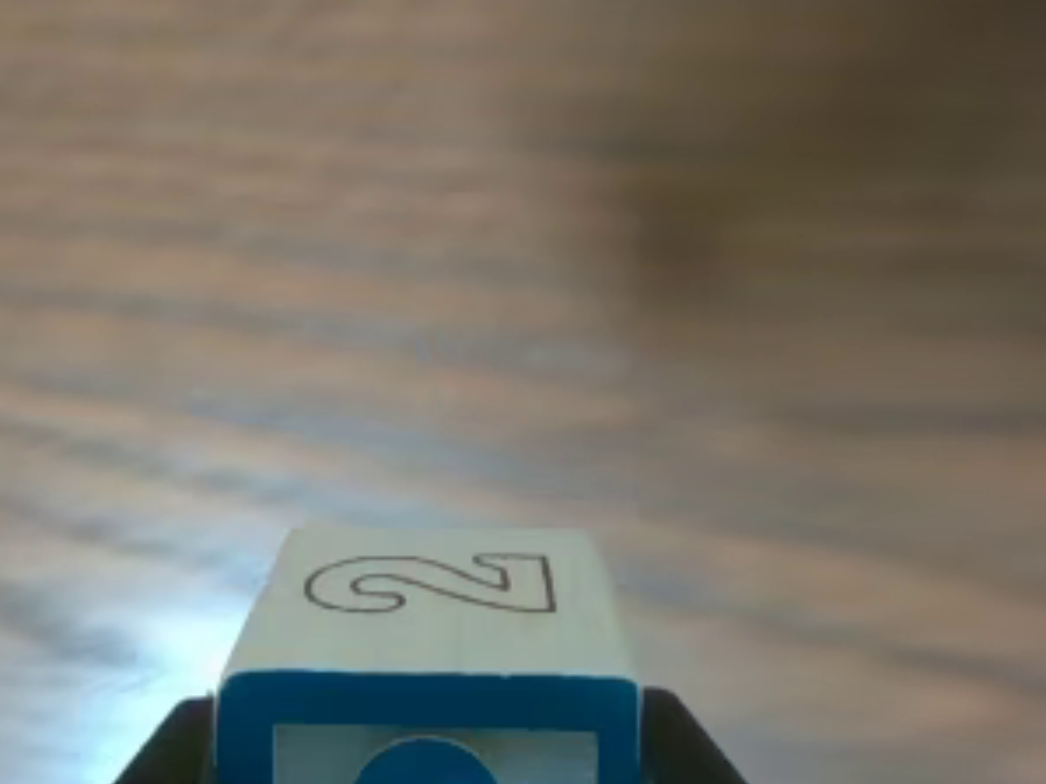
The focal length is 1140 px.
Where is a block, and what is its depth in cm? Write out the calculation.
Pixel: (428, 705)
Endpoints: (218, 766), (638, 766)
Apparent span = 638 - 218 = 420 px
True span: about 2.8 cm
Distance from the camera = focal length * true span / apparent span = 1140 * 2.8 / 420 = 7.6 cm
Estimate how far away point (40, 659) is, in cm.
19.9
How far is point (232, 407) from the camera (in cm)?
18.9
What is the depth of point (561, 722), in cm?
7.6
